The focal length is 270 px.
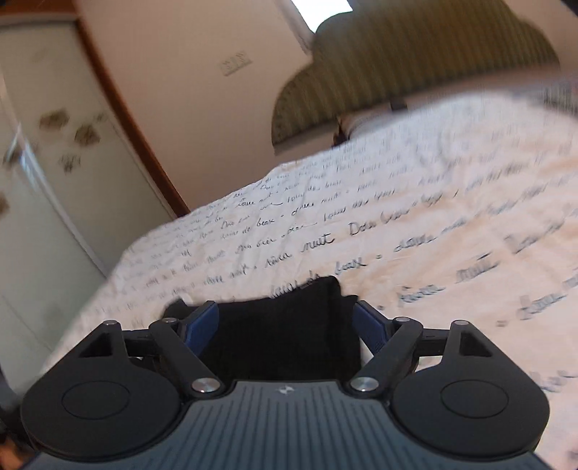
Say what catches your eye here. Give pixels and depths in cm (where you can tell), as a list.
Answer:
- pants (289, 332): 23.9 cm
- wardrobe (43, 216)

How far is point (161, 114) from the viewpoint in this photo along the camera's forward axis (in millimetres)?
1409

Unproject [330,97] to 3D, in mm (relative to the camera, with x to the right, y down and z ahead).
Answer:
(220, -759, 1244)

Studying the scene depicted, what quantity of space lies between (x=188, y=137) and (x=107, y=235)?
765mm

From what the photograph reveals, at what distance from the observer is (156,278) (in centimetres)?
54.6

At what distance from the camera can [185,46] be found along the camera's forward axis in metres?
1.171

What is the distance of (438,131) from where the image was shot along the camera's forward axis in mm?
494

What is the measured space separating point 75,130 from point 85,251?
687 mm

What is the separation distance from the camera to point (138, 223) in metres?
1.352

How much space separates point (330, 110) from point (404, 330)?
1414 mm

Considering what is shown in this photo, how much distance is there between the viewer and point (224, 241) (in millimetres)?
530

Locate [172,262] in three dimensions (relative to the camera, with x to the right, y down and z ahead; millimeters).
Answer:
(-262, 41, 576)

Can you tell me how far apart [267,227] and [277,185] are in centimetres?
20.1

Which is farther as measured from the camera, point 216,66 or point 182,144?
point 182,144

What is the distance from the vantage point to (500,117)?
413 mm

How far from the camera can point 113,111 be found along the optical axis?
52.01 inches

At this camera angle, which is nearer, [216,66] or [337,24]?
[337,24]

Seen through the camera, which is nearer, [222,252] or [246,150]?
[222,252]
